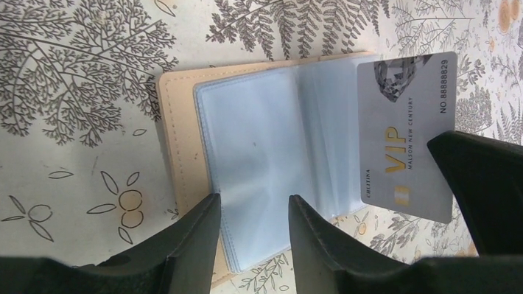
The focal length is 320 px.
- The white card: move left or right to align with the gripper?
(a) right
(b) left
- (b) left
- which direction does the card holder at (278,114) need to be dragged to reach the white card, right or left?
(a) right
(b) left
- (a) right
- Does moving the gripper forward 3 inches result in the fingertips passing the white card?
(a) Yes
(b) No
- (a) Yes
